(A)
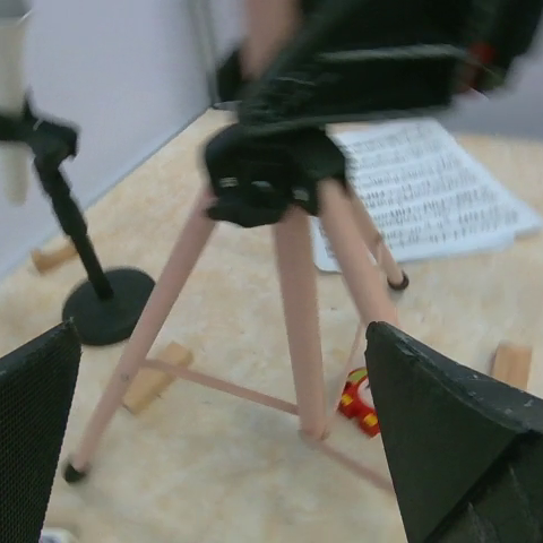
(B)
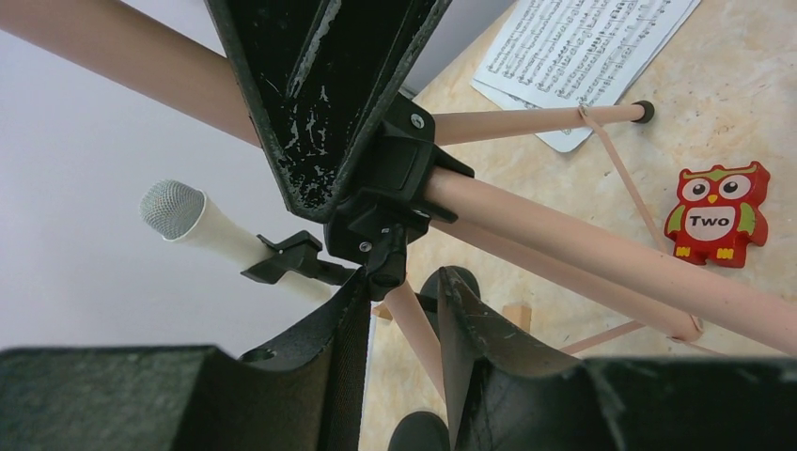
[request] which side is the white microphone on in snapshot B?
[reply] left
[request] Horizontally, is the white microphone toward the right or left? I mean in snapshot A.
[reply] left
